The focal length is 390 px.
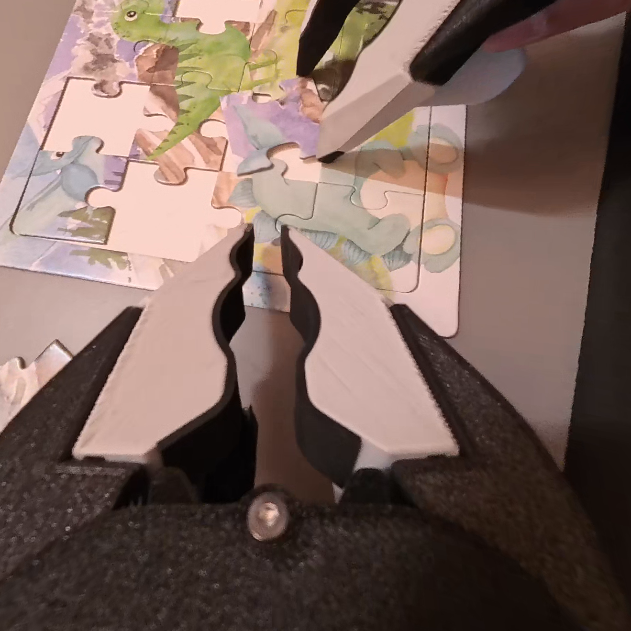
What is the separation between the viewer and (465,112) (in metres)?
0.179

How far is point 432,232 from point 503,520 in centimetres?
12.6

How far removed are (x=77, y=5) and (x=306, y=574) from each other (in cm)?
28.2

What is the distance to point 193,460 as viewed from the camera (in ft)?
0.230

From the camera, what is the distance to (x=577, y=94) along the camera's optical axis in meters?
0.182

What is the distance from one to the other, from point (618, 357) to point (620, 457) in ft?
0.108

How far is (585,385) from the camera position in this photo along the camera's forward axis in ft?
0.512

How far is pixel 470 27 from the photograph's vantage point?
0.297ft

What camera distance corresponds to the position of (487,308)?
16.4cm

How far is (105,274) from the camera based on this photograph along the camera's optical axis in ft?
0.526

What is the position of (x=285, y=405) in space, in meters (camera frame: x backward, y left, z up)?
(-0.155, 0.013, -0.033)

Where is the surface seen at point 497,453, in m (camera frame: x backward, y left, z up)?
(-0.071, -0.029, -0.022)

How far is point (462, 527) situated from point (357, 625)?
19mm

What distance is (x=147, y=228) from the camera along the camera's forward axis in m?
0.164

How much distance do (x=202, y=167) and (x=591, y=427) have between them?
0.601 feet

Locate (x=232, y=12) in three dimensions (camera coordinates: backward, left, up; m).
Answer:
(-0.186, 0.046, 0.167)

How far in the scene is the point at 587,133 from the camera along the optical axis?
0.179m
